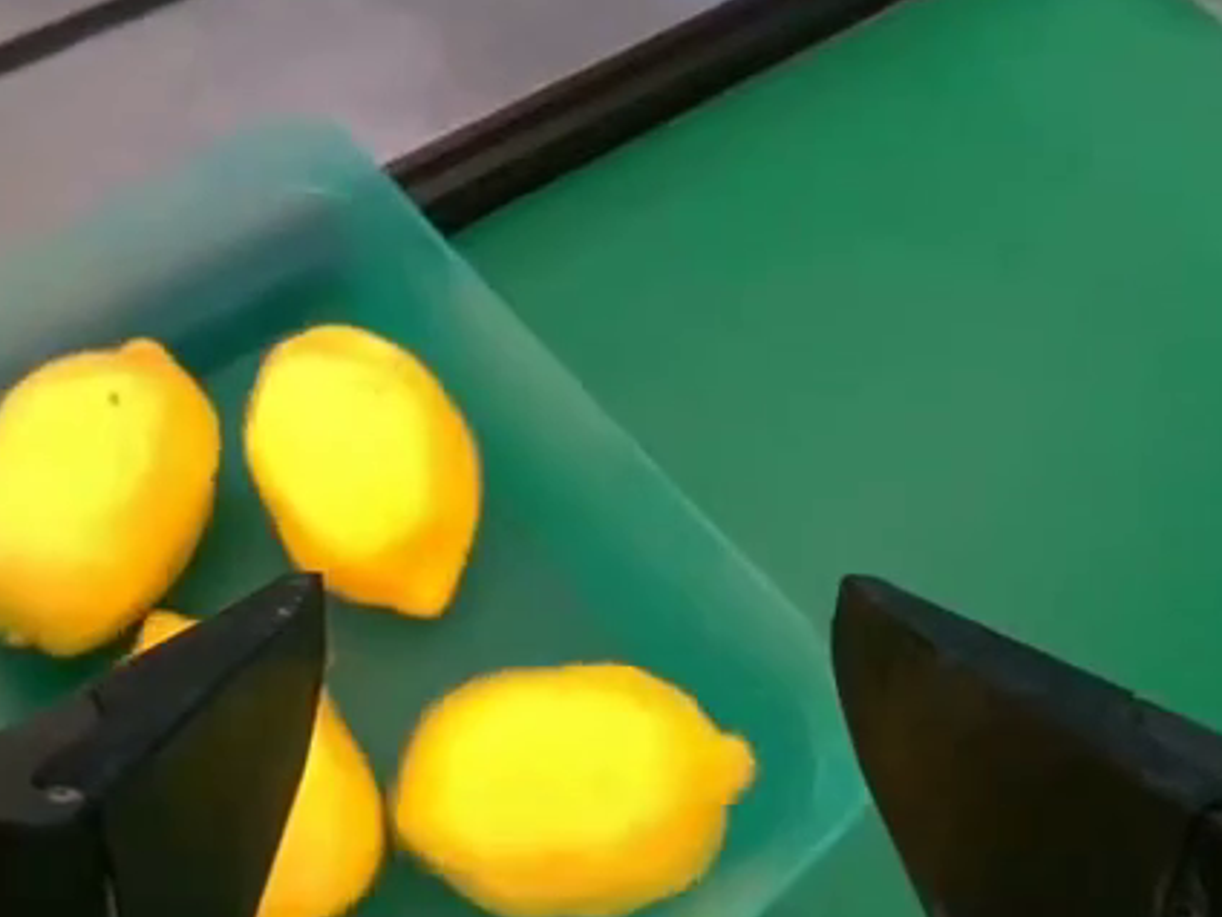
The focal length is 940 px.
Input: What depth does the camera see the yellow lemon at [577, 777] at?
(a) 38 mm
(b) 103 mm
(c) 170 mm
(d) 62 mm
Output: (c) 170 mm
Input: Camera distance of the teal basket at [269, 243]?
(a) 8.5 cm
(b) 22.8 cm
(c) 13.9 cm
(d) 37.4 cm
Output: (b) 22.8 cm
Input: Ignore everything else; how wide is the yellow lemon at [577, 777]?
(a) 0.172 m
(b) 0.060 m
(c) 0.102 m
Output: (b) 0.060 m
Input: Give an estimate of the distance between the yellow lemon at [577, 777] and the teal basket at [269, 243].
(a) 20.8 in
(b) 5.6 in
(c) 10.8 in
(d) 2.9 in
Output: (b) 5.6 in
